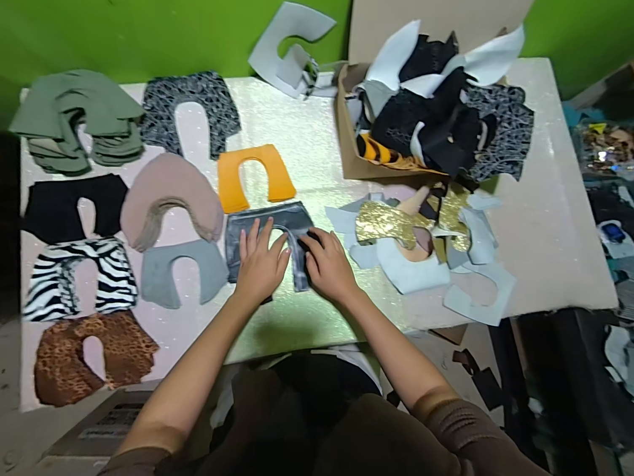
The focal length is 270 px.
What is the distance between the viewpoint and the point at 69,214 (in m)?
0.525

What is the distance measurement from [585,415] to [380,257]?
0.707 meters

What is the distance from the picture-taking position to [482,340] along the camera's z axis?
1232 mm

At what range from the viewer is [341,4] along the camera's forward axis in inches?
19.20

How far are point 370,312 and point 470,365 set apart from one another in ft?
3.533

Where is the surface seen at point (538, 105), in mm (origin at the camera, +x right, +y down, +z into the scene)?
(523, -314, 647)

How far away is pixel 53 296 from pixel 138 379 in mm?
204

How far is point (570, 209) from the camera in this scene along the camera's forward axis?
61.1cm

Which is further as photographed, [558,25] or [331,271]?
[558,25]

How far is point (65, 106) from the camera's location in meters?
0.503

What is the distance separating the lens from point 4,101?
1.796 feet

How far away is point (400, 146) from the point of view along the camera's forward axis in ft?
1.679

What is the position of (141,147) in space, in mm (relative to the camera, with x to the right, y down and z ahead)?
(-360, -186, 561)

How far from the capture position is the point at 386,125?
508 mm

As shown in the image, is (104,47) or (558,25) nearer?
(104,47)

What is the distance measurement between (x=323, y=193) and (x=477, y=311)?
16.07 inches

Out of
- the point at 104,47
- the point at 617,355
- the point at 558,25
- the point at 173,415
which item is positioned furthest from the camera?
the point at 617,355

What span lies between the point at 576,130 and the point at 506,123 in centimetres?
41.2

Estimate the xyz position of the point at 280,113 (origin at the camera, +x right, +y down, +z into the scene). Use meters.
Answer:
(-0.081, -0.277, 0.611)

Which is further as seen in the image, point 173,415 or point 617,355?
point 617,355

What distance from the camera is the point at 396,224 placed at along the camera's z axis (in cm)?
56.9

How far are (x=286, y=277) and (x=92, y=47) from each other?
566mm

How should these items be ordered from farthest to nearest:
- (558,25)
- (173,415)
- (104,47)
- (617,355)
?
(617,355), (558,25), (104,47), (173,415)
